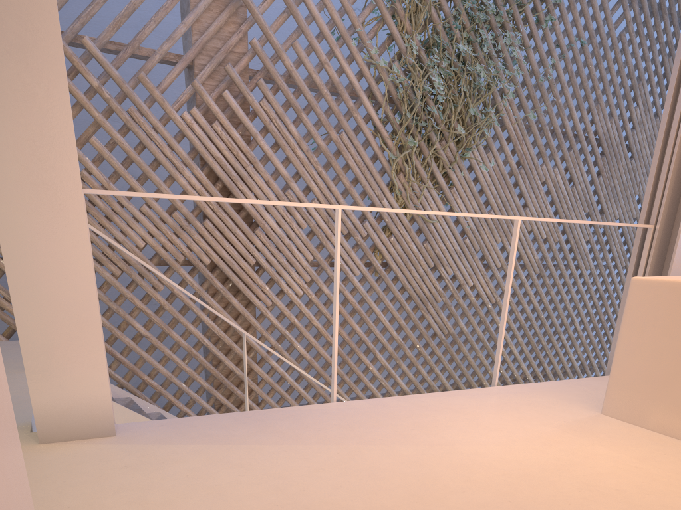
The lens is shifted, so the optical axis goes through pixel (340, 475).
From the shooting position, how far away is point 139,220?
90.3 inches

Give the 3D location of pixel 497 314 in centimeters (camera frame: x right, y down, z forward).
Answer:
(105, -107, 366)

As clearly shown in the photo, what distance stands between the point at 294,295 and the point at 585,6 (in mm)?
2407

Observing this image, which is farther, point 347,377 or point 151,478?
point 347,377

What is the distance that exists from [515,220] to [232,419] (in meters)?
0.99

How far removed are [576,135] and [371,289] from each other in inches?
72.4

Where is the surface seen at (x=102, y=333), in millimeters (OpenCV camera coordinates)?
(-482, -285, 1105)

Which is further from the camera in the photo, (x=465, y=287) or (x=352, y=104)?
(x=465, y=287)

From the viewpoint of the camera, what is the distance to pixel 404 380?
198 inches

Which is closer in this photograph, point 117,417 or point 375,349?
point 117,417

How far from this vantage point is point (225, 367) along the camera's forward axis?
9.22ft

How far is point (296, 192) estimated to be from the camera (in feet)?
8.53

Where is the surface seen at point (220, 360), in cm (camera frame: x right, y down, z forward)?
(-59, -57, 271)

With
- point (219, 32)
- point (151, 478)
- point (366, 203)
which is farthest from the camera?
point (366, 203)

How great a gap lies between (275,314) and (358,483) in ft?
11.7

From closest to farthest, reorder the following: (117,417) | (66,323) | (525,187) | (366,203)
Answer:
(66,323), (117,417), (525,187), (366,203)

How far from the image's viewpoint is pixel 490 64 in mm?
2866

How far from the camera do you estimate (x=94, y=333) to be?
1099 millimetres

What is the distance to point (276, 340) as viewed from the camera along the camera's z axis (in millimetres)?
2888

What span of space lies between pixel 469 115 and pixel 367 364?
4.61 ft

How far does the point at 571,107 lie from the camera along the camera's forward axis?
331 centimetres

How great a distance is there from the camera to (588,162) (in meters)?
3.54

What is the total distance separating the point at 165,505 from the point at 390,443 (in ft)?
1.68
